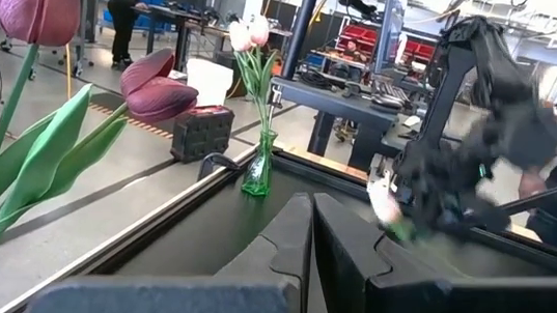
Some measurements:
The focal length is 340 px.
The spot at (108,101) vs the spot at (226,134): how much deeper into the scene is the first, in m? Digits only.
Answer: 0.58
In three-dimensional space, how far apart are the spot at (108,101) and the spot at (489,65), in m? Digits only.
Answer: 3.52
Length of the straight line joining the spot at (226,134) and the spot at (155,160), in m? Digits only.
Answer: 0.60
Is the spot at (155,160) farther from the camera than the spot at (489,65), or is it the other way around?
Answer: spot at (155,160)
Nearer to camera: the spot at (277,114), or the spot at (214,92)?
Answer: spot at (214,92)
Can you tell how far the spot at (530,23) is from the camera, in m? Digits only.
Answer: 4.58
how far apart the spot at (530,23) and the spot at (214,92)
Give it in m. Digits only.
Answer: 4.58
